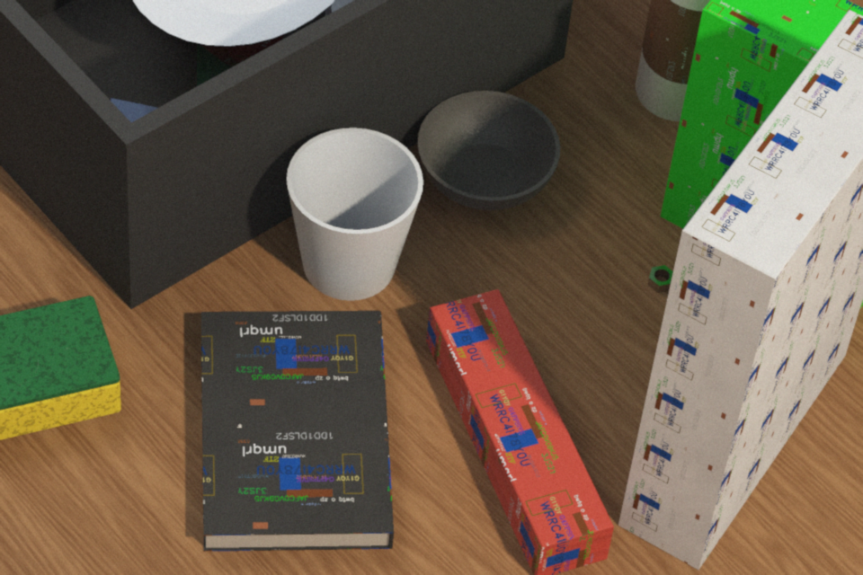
Operator: What's the camera's distance to the bowl at (x=488, y=149)?
Robot: 6.6 feet
Operator: Say the depth of the book at (x=295, y=431).
Robot: 6.1 feet
Operator: How far does the camera sit from the nut at (x=662, y=273)?
Robot: 6.5 feet
Operator: Using depth, how far is the cup at (x=352, y=199) from the bowl at (x=488, y=149)?
Robot: 0.4 feet
Operator: Camera distance of the cup at (x=352, y=199)?
Robot: 6.4 feet
